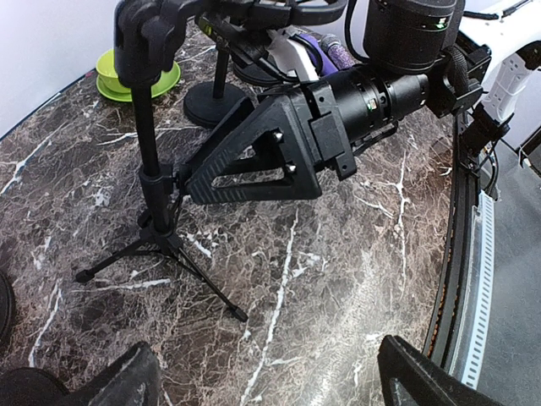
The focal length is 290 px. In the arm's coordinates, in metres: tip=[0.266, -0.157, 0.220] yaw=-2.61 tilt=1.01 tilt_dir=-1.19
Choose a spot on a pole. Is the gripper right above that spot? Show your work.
Pole: pixel (150, 178)
Where the gripper would land: (225, 366)
Gap right in the image ≈ -0.069 m
Gap up in the image ≈ 0.112 m
Image right, in the arm's axes = (cos(yaw), sin(yaw)) = (cos(-2.61), sin(-2.61)) = (-0.862, -0.507)
Image up, in the arm's axes = (-sin(yaw), cos(yaw)) = (0.507, -0.862)
Move = gap right × image right + gap up × image up = -0.069 × (-0.862, -0.507) + 0.112 × (0.507, -0.862) = (0.116, -0.062) m
Goal = tip + move = (0.266, -0.157) + (0.116, -0.062) = (0.382, -0.219) m
Distance to move = √(0.116² + (-0.062)²) = 0.132 m
Lined up (within 0.02 m)? 0.132 ≥ 0.02, so no
